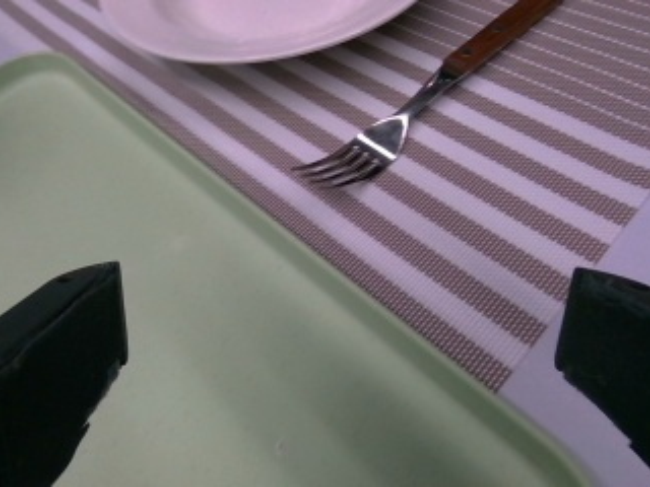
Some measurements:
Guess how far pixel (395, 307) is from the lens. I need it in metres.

0.178 metres.

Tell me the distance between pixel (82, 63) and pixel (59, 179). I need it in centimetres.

10.0 centimetres.

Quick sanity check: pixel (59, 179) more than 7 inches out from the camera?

Yep.

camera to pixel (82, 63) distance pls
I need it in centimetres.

27.7 centimetres.

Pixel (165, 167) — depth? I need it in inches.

8.7 inches.

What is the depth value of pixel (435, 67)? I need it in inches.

9.7 inches.

